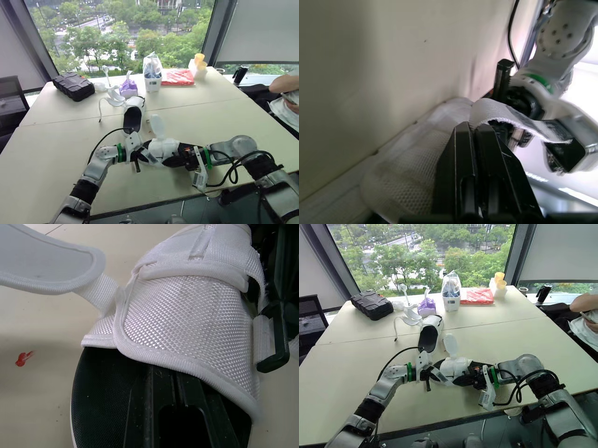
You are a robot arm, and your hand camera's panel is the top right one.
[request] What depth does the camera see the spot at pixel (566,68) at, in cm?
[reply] ~19.5 cm
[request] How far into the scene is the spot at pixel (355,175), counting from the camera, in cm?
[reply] ~9.1 cm
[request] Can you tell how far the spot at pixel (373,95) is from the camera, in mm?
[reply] ~96 mm
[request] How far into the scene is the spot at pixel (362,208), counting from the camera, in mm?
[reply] ~82 mm
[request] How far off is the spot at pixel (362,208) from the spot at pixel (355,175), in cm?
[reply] ~1.7 cm
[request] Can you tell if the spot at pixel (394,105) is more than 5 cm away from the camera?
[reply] yes
